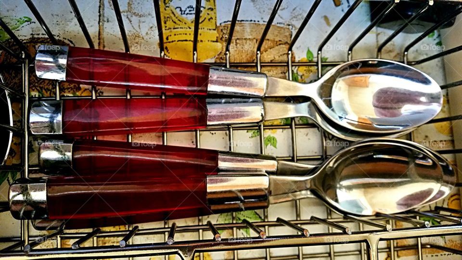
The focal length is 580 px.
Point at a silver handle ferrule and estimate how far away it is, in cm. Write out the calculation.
Location: (237, 191)
Edges: (207, 193), (269, 188)
Span in pixels = sqrt((269 - 207)^2 + (193 - 188)^2) = 62 px
True span: about 2.8 cm
Depth = focal length * true span / span in pixels = 580 * 2.8 / 62 = 26.2 cm
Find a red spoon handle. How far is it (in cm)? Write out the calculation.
Location: (144, 72)
Edges: (36, 60), (265, 85)
Span in pixels = sqrt((265 - 36)^2 + (85 - 60)^2) = 230 px
True span: about 10.7 cm
Depth = focal length * true span / span in pixels = 580 * 10.7 / 230 = 27.0 cm
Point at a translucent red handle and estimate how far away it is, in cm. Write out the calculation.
Location: (126, 196)
Edges: (46, 196), (205, 196)
Span in pixels = 205 - 46 = 159 px
True span: about 7.0 cm
Depth = focal length * true span / span in pixels = 580 * 7.0 / 159 = 25.5 cm
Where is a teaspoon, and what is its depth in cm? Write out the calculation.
Location: (241, 191)
Edges: (12, 201), (440, 177)
Span in pixels = sqrt((440 - 12)^2 + (201 - 177)^2) = 429 px
True span: about 19.5 cm
Depth = focal length * true span / span in pixels = 580 * 19.5 / 429 = 26.4 cm
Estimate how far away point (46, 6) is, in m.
0.287
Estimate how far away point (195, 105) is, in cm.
27.3
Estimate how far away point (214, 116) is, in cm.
27.1
